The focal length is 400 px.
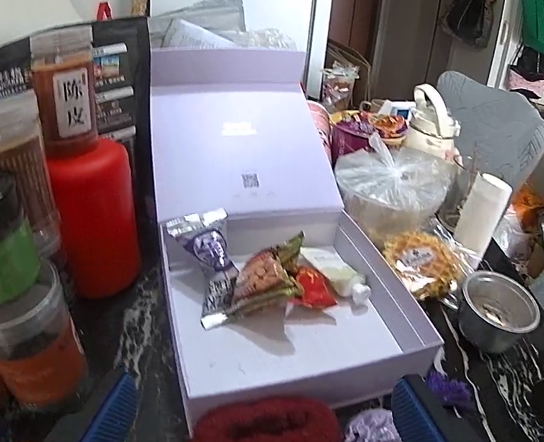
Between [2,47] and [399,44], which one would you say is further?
[399,44]

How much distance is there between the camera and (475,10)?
1.807m

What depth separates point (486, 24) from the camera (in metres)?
1.771

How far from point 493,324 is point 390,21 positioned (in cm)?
368.7

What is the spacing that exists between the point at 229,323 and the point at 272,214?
0.137 meters

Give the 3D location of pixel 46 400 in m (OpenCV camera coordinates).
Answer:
(-0.183, 0.140, 0.255)

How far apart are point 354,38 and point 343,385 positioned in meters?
3.970

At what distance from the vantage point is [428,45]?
281.4cm

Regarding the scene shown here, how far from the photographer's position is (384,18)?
334.9 centimetres

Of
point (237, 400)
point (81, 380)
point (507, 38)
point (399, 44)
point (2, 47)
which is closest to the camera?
point (237, 400)

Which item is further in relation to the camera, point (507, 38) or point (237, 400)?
point (507, 38)

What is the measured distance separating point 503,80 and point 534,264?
3.115 feet

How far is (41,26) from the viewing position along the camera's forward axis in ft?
1.582

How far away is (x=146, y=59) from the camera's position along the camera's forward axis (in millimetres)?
423

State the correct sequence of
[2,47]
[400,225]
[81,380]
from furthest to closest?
1. [400,225]
2. [2,47]
3. [81,380]

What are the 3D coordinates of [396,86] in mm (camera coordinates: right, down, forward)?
(1154, -1269, 3391)

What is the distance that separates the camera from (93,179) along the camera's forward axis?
1.055 ft

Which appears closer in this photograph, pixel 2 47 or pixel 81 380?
pixel 81 380

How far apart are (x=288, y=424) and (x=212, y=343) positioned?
0.419 feet

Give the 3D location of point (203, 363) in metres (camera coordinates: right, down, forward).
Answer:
(-0.061, 0.126, 0.329)

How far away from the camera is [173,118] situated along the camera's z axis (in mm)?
485

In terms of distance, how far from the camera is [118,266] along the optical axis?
0.380 m

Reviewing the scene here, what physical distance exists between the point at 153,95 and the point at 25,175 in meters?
0.282
